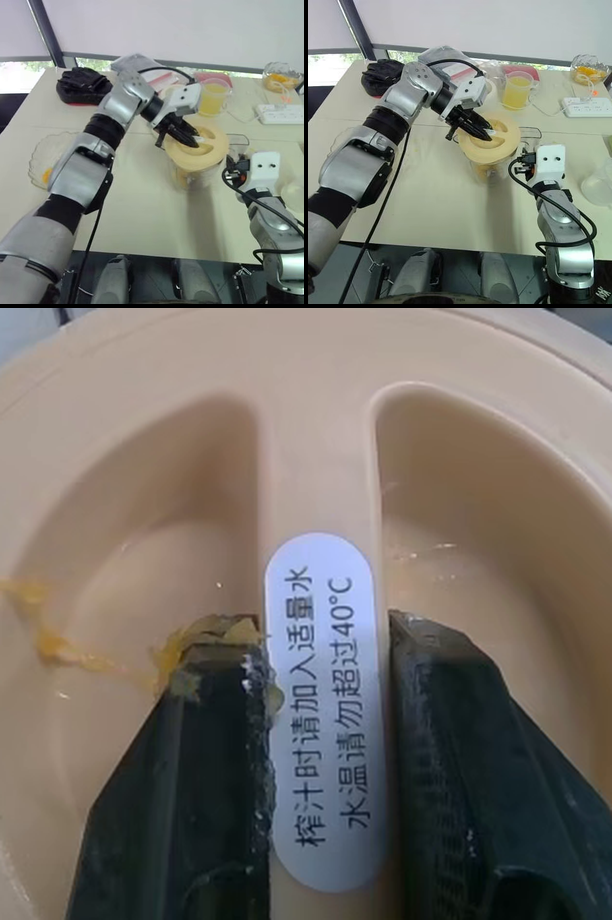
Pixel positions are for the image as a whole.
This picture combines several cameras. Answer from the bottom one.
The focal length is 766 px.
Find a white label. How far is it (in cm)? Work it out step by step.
Position in the image: (320, 711)
Opposite edges: (320, 533), (333, 891)
Span in pixels = √((333 − 320)² + (891 − 533)²) = 358 px
Physical span ≈ 4.2 cm
Distance from the camera = focal length × physical span ÷ span in pixels = 766 × 4.2 ÷ 358 = 9.0 cm
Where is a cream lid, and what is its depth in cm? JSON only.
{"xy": [595, 595], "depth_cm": 10.9}
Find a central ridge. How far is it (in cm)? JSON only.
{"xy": [316, 481], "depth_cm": 10.2}
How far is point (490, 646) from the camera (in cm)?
11.8
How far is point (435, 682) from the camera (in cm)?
7.8
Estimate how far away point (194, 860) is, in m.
0.060
